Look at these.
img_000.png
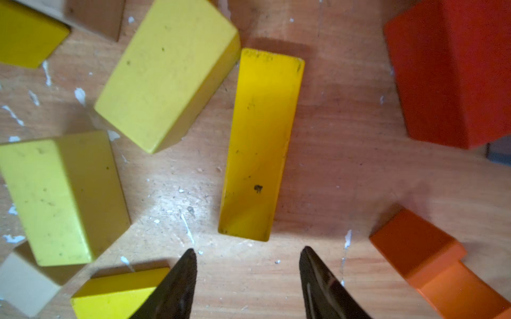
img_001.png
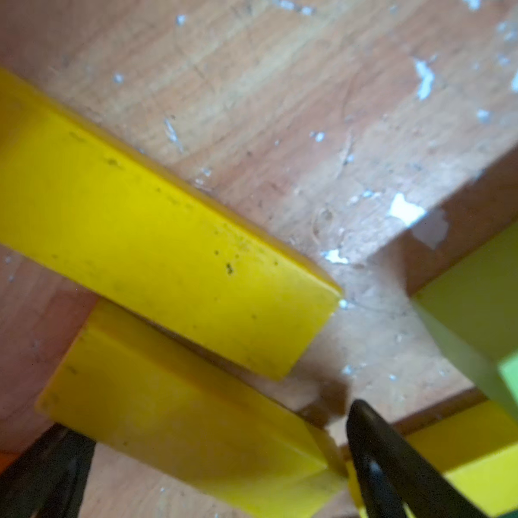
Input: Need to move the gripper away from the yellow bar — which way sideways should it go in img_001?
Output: right
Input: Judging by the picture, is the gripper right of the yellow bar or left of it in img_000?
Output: right
